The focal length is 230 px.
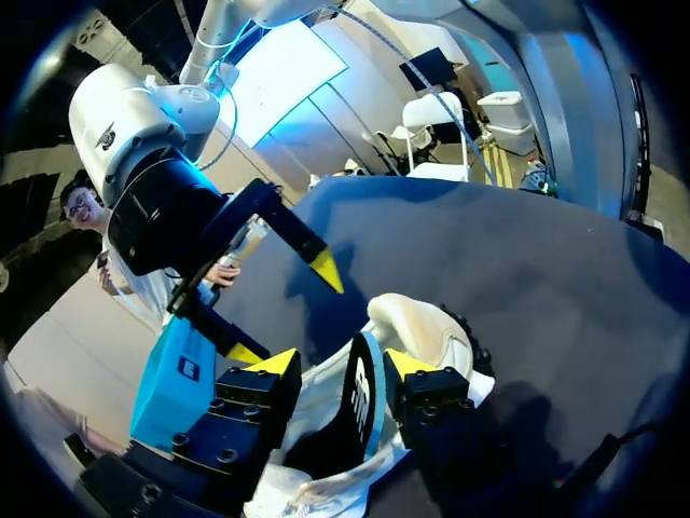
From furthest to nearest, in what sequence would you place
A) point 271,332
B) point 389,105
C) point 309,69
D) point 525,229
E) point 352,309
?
point 389,105
point 309,69
point 271,332
point 352,309
point 525,229

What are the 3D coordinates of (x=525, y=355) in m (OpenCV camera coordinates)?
(0.154, 0.077, 0.135)

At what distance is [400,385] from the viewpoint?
7.8cm

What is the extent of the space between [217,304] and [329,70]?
1597mm

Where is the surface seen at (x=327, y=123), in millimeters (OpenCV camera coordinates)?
(-146, -1297, 1816)

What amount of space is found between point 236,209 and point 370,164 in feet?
7.213

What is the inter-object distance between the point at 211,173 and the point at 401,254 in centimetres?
207.4

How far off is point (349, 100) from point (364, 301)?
2.133m

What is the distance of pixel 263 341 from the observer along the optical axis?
403 millimetres

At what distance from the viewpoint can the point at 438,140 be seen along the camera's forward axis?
215.9 centimetres

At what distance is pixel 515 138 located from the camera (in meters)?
1.183

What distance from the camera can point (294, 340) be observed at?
347 mm

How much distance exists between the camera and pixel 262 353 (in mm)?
181

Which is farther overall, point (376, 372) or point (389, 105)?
point (389, 105)

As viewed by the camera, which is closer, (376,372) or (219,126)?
(376,372)

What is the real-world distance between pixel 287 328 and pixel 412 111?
1.212 meters

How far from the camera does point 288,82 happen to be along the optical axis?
1240 millimetres

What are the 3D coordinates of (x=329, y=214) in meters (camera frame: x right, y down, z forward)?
(-0.037, -0.134, 0.603)

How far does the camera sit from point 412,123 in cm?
105.2

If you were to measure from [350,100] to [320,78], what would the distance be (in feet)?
2.044

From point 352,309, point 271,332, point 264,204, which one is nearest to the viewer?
point 264,204

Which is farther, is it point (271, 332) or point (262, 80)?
point (262, 80)

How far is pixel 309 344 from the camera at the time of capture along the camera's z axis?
1.042 ft
